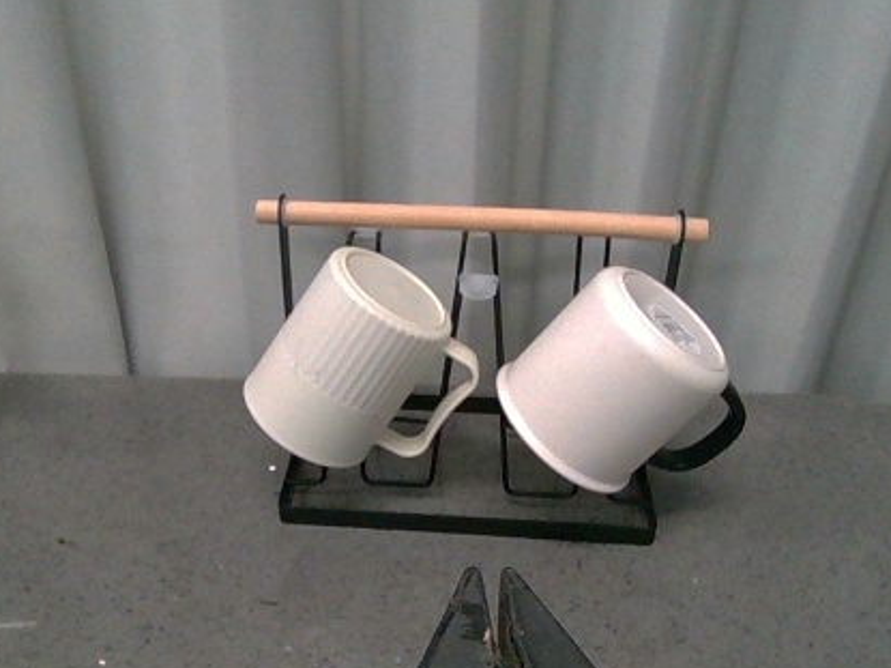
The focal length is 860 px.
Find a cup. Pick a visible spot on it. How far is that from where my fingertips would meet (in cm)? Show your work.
Where the fingertips would meet: pixel (465, 591), depth: about 10.0 cm
Cup: pixel (357, 344), depth: about 42.9 cm
Ahead = object depth - fingertip depth = 42.9 - 10.0 = 32.9 cm
Right of the fingertips: about -2.9 cm
Down from the fingertips: about -5.0 cm
Straight-line distance = sqrt(ahead^2 + right^2 + down^2) = sqrt(32.9^2 + (-2.9)^2 + (-5.0)^2) = 33.4 cm
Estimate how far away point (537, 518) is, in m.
0.51
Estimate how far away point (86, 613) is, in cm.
45.2
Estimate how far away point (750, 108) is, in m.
0.57
